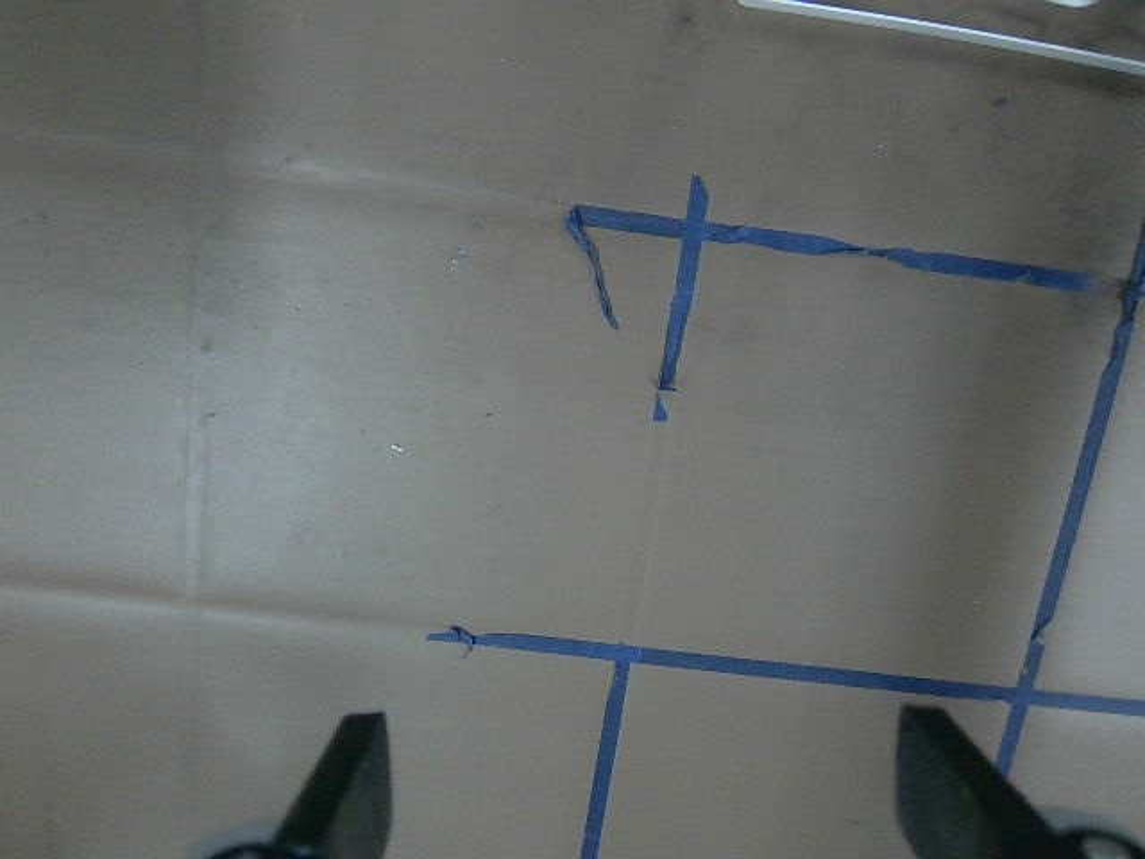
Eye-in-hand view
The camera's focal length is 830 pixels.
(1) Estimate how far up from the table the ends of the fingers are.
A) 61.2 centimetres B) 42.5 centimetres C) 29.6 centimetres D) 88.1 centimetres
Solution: C)
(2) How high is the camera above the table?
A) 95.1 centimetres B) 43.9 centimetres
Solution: B)
